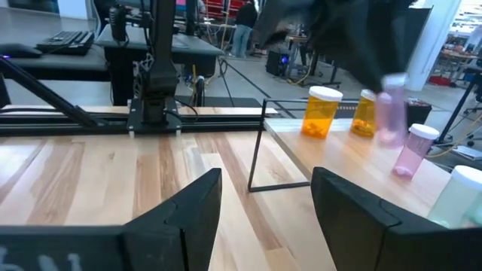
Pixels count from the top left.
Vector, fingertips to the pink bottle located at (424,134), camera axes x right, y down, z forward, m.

(0.185, -0.021, 0.154)

